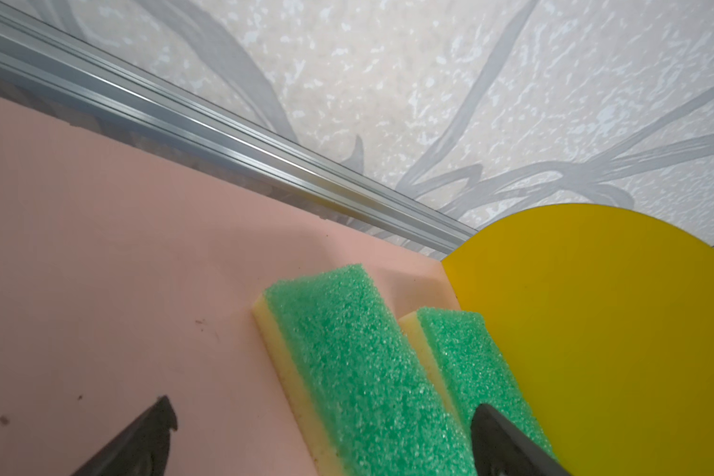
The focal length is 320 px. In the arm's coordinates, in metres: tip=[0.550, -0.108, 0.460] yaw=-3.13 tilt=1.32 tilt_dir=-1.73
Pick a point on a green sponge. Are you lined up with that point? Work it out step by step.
Green sponge: at (385, 442)
Where the gripper would land if lowered vertically: (257, 461)
Error right in the image ≈ 0.046 m
Error up in the image ≈ 0.007 m
Image right, in the arm's axes = (cos(yaw), sin(yaw)) = (cos(-3.13), sin(-3.13)) = (-1.000, -0.012)
Image up, in the arm's axes = (-sin(yaw), cos(yaw)) = (0.012, -1.000)
Move = error right × image right + error up × image up = 0.046 × (-1.000, -0.012) + 0.007 × (0.012, -1.000) = (-0.046, -0.008) m
Goal = tip + move = (0.550, -0.108) + (-0.046, -0.008) = (0.504, -0.116) m
Distance to move = √((-0.046)² + (-0.008)²) = 0.047 m
Lined up (within 0.02 m)? 0.047 ≥ 0.02, so no
